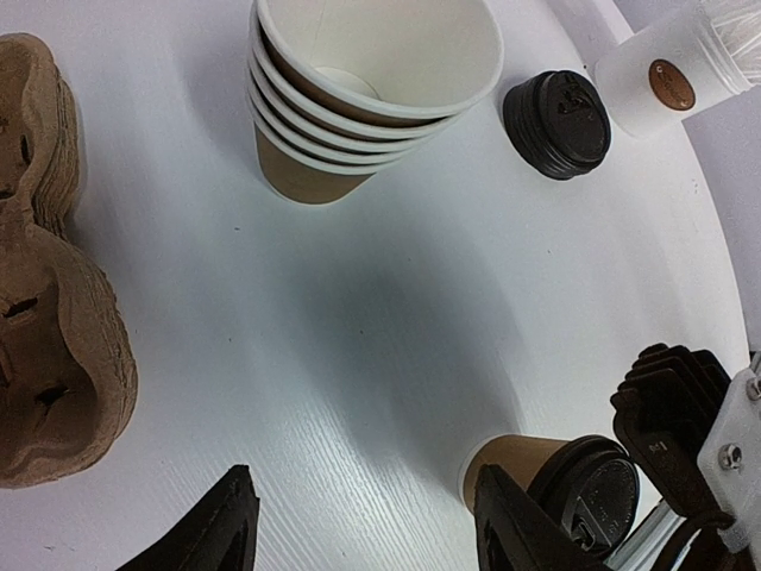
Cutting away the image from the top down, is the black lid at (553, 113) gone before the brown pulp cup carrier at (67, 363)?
yes

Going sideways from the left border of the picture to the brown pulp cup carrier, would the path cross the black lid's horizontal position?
no

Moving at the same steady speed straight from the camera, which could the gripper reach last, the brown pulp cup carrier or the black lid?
the black lid

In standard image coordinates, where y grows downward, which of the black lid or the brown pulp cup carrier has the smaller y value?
the black lid

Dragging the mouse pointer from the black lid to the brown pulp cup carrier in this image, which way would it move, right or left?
left

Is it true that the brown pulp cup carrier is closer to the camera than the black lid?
yes

